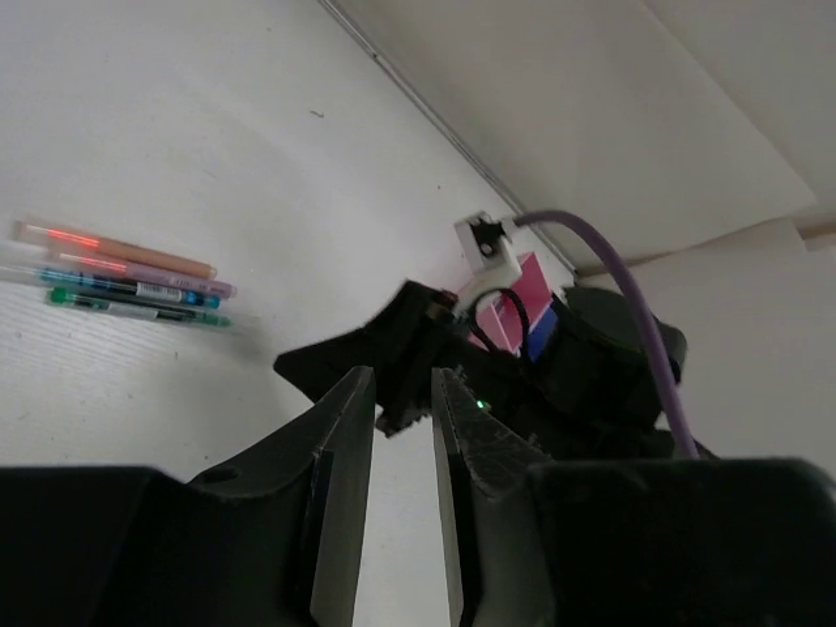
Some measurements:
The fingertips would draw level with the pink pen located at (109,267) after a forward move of 15 centimeters.
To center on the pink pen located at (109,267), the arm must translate left.
